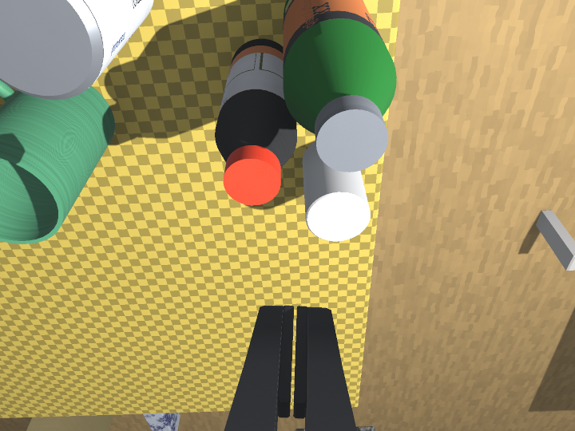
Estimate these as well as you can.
Query: Checking: how far is the cylinder at (x=333, y=199) from my camera right now? Tell me briefly.
Result: Estimated at 32.4 cm.
Query: In three-dimensional space, how far apart are the cylinder at (x=333, y=199) and the mug at (x=49, y=154)? Tell me briefly.
Result: Estimated: 19.3 cm.
Query: So how far away from us is the bottle at (x=338, y=80) in this picture? Tell me briefly.
Result: 19.4 cm or so.
Query: From this vantage point, how far off is the mug at (x=49, y=154)? Tell me briefly.
Result: Close to 28.1 cm.
Query: camera to pixel (x=151, y=329) distance pls
Tell me briefly.
Result: It's about 56.0 cm away.
Query: What's the distance from my viewpoint to the can at (x=63, y=42)? Tell me briefly.
Result: Roughly 21.0 cm.
Query: What distance is there between the bottle at (x=338, y=80) and pixel (x=204, y=173)? Tell me briefly.
Result: roughly 23.6 cm
Query: Straight-line distance, the can at (x=63, y=42) to pixel (x=545, y=85)? Tell me briefly.
Result: Approximately 123.0 cm.
